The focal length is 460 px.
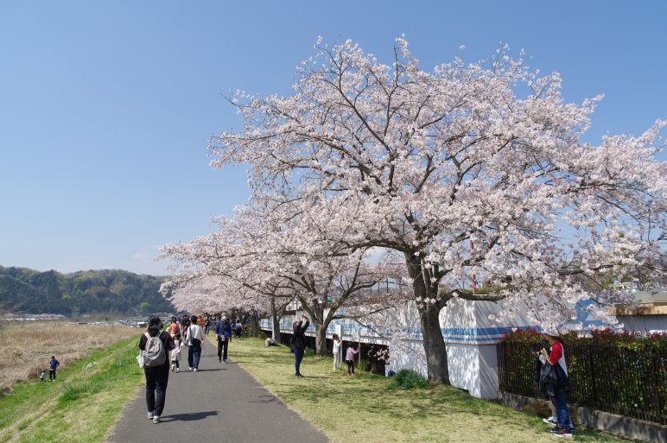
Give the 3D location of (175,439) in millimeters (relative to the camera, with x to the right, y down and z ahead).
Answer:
(-2224, 3082, 6470)

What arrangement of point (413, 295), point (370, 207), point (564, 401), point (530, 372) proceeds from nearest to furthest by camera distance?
point (564, 401), point (370, 207), point (530, 372), point (413, 295)

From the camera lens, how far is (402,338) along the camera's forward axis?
55.5ft

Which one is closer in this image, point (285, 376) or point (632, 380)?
point (632, 380)

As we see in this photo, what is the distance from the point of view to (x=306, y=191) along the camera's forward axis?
12.5 m

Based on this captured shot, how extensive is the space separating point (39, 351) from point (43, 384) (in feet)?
54.4

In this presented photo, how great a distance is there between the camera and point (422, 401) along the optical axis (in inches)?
391

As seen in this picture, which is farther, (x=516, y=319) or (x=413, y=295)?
(x=413, y=295)

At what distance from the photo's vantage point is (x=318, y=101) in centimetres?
1145

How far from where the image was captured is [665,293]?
1901 cm

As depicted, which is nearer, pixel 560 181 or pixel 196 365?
pixel 560 181

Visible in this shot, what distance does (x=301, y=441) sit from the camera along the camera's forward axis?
6.35m

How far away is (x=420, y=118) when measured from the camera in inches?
466

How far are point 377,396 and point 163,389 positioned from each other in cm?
486

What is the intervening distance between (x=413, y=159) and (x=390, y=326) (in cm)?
888

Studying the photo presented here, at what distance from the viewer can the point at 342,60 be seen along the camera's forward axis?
10.4 m

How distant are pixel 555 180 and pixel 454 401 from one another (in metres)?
5.48

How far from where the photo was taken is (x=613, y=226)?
28.7ft

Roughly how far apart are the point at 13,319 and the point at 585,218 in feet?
169

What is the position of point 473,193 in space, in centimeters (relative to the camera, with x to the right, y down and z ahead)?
(321, -64, 1053)

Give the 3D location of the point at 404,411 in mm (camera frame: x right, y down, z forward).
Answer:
(1379, 3677, 8868)

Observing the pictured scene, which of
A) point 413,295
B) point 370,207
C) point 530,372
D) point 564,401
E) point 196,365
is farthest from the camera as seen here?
point 413,295

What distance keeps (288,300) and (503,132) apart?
21.8 m
